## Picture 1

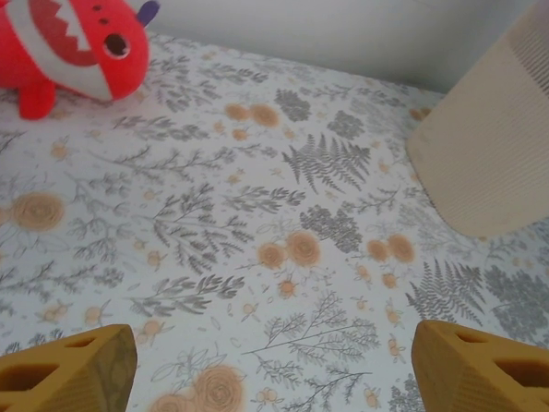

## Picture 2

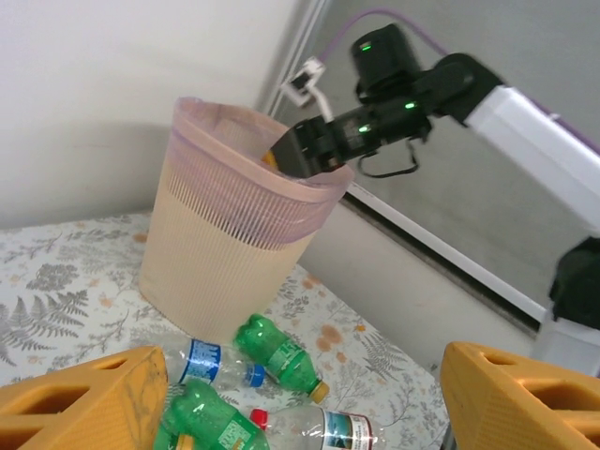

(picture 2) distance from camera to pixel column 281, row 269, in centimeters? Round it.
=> 56 centimeters
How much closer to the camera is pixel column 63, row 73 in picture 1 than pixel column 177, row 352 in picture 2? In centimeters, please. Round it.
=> 13 centimeters
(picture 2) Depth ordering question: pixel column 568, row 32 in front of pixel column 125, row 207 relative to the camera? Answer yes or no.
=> yes
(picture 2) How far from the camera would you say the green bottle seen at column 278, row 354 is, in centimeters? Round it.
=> 54 centimeters
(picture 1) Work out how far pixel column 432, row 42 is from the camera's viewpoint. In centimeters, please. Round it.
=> 67 centimeters
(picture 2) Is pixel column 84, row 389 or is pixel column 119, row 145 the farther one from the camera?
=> pixel column 119, row 145
